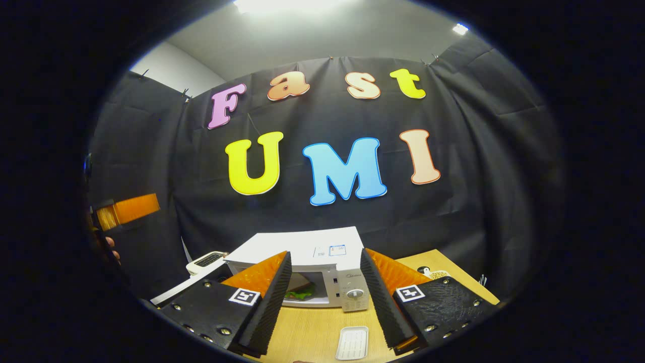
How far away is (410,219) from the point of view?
2.171 ft

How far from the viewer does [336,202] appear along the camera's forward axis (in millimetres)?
689

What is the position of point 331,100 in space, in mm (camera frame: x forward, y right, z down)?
(691, 39, -469)

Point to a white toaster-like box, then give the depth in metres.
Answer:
(206, 259), 0.459 metres

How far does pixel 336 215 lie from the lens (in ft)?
2.26

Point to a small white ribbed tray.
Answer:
[352,343]

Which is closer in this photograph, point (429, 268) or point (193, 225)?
point (429, 268)

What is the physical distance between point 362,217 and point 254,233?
1.665ft

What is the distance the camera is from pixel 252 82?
2.259 ft

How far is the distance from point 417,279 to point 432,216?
29.56 inches

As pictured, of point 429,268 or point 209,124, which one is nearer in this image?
point 429,268

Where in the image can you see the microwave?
(307,252)

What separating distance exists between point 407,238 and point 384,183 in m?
0.32

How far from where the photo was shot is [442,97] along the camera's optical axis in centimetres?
63.0

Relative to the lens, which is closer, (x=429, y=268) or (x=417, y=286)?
(x=417, y=286)

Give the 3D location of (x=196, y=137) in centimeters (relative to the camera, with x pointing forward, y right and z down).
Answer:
(64.8, -71.0, -30.0)

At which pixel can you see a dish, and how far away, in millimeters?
(434, 274), 401 millimeters

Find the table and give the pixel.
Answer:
[307,333]

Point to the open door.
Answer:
[188,292]

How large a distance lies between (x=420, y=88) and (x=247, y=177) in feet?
3.64

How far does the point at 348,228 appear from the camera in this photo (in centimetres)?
58.4

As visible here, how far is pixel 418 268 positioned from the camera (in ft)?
1.59

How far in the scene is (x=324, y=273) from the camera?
1.138 feet
